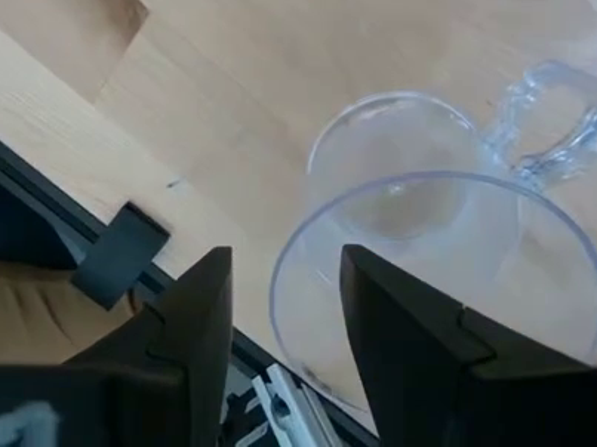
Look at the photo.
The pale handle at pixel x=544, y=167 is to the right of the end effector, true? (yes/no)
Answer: yes
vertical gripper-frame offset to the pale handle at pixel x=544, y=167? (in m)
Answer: 0.001 up
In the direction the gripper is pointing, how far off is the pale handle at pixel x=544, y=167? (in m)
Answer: 0.065
